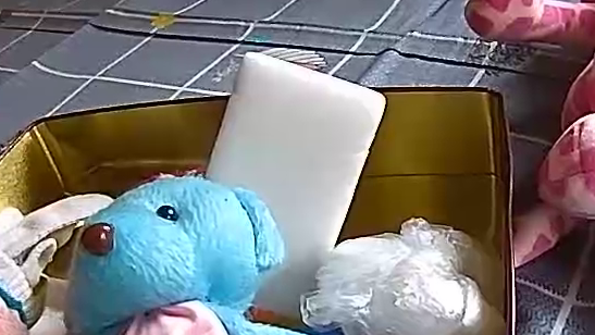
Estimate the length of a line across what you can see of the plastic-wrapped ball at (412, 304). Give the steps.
Physical size ≈ 6.4 cm
Edge pixels: (302, 304), (486, 304)
Apparent size = 486 - 302 = 184 px
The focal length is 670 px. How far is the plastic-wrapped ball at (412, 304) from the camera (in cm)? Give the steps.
Depth = focal length * physical size / apparent size = 670 * 6.4 / 184 = 23.3 cm
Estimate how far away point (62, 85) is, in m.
0.508
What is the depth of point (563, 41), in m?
0.364
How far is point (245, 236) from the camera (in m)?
0.215
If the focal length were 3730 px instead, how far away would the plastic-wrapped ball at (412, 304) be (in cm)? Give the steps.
Depth = focal length * physical size / apparent size = 3730 * 6.4 / 184 = 129.7 cm
